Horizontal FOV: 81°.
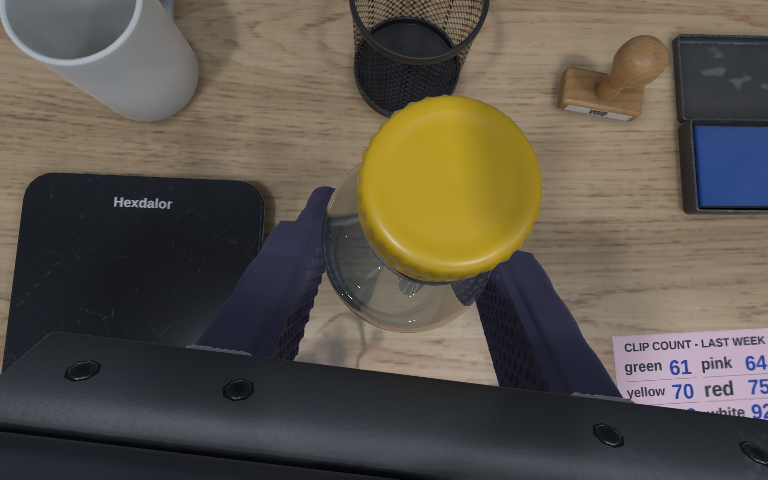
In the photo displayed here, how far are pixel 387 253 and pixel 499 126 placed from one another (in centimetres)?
2.8

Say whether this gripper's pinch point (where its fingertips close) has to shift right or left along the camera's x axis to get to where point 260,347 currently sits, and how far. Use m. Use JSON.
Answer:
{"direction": "left", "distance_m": 0.035}

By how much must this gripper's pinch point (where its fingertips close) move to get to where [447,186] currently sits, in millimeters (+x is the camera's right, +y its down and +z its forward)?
(2, 0, -135)

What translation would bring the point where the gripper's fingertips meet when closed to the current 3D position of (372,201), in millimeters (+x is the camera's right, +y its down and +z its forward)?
(-10, 2, -136)

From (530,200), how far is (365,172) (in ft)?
0.088

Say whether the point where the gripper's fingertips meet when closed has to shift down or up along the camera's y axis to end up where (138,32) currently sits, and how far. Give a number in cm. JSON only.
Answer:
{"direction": "up", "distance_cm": 11.1}

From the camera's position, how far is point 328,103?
354 mm

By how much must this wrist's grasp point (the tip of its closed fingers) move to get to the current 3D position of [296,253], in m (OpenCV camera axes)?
(-0.035, 0.013, -0.070)

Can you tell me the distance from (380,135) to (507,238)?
0.086 feet

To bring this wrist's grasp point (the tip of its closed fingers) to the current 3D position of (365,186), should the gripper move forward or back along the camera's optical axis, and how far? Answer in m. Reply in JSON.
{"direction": "back", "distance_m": 0.135}

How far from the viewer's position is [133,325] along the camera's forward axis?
314mm

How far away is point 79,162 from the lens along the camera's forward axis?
343mm

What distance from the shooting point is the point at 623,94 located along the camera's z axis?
344 millimetres

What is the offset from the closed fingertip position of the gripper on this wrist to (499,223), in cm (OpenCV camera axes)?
(1.0, 0.6, -13.5)

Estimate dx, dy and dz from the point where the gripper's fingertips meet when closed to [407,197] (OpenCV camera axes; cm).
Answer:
(-0.5, 0.2, -13.5)

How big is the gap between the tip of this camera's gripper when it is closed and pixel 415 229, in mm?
136

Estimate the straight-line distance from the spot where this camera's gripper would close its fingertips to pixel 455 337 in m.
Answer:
0.160

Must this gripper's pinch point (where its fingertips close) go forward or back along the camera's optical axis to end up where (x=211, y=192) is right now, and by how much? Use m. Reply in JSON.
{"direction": "forward", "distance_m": 0.117}

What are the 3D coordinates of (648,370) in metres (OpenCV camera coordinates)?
(0.198, 0.098, 0.339)

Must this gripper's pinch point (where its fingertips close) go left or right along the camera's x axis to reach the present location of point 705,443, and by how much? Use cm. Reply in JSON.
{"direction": "right", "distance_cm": 4.3}
